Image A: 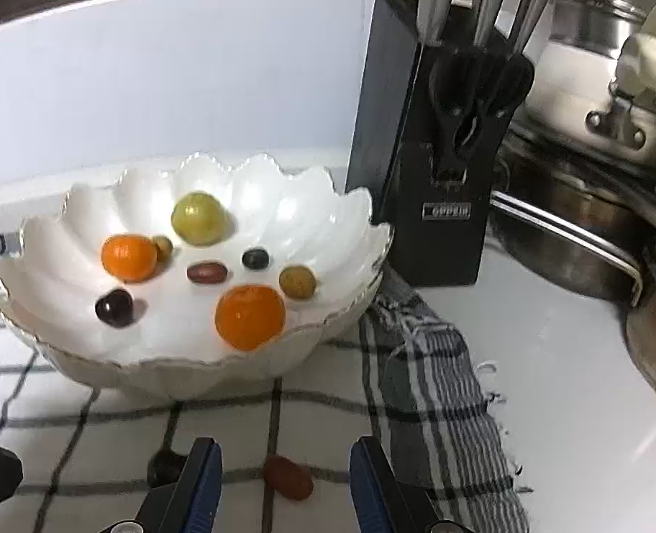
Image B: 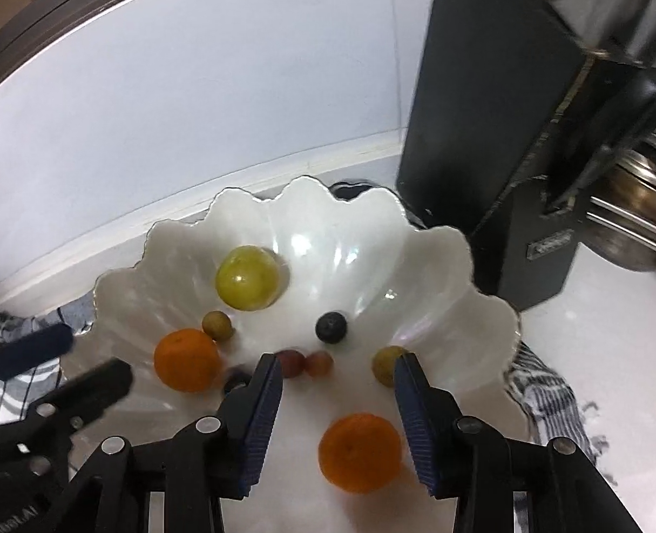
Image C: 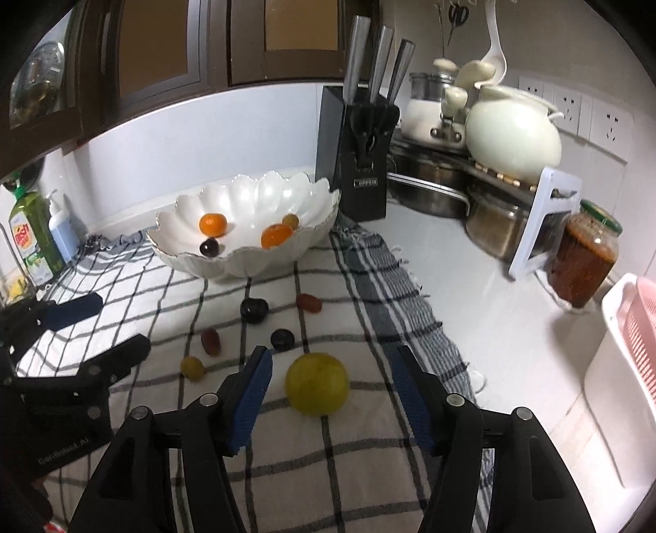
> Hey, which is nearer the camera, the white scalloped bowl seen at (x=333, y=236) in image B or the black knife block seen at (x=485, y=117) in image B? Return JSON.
{"answer": "black knife block"}
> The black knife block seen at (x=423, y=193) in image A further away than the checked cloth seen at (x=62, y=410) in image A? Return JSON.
{"answer": true}
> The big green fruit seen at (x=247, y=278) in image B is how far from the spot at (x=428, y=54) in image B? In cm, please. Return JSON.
{"answer_cm": 19.0}
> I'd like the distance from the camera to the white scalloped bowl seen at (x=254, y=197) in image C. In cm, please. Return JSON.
{"answer_cm": 43.5}
